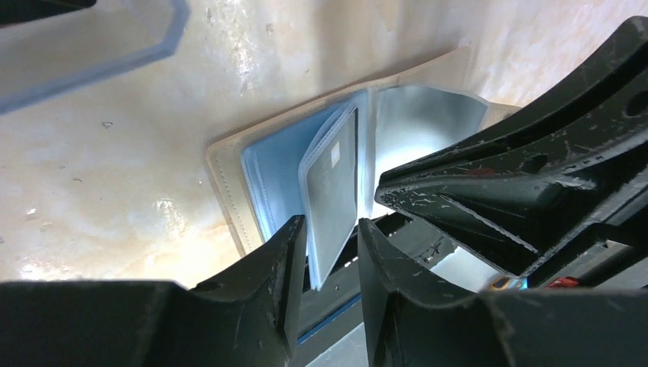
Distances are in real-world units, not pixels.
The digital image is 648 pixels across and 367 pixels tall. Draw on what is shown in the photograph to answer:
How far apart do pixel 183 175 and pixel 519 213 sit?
0.145 metres

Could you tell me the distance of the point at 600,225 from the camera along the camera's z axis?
117mm

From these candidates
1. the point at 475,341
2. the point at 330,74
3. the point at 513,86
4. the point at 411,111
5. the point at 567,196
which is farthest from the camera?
the point at 513,86

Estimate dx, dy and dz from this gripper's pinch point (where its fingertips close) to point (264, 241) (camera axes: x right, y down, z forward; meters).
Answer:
(-0.037, 0.013, 0.039)

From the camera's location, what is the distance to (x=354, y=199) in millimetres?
201

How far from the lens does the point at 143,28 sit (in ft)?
0.328

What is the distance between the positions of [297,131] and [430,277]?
97 millimetres

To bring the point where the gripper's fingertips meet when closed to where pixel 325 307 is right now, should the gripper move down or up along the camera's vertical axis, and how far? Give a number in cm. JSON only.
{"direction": "down", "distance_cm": 8.7}

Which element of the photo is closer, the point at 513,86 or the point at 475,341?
the point at 475,341

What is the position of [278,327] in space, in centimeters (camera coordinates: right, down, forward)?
(-1.2, 3.5, 8.0)

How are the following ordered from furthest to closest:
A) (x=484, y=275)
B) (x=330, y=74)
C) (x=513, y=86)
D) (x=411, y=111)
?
(x=484, y=275) > (x=513, y=86) > (x=411, y=111) > (x=330, y=74)

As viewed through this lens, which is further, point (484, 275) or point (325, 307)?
point (484, 275)

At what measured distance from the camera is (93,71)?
99mm

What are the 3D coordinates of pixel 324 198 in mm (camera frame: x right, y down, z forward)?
(-3, 8, 170)

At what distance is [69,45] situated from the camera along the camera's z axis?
0.302 feet

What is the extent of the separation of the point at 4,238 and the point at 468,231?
7.38 inches

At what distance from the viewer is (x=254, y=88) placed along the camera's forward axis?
0.133m

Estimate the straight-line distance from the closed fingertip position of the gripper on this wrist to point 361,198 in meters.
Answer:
0.063

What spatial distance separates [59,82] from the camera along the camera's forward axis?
3.74 inches

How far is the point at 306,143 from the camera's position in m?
0.163

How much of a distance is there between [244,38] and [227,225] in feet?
0.293

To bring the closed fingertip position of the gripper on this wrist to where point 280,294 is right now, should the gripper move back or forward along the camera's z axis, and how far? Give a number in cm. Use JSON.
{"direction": "back", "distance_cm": 6.5}

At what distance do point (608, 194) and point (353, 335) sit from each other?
0.298 m

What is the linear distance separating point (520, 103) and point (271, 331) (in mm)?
303

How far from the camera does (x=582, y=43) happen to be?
0.975 feet

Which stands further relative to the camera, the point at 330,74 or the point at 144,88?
the point at 330,74

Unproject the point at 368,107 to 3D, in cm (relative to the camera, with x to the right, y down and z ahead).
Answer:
(2.1, -4.0, 17.4)
